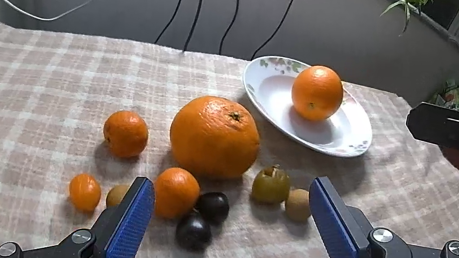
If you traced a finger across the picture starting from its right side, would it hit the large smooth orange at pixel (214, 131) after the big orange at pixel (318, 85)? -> yes
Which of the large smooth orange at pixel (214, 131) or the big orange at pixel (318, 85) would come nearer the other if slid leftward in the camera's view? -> the big orange
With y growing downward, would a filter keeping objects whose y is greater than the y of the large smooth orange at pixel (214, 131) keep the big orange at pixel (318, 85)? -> no
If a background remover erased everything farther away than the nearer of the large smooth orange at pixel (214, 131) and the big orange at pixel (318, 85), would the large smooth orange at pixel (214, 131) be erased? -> no
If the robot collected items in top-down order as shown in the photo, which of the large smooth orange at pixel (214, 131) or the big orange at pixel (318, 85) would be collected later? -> the large smooth orange
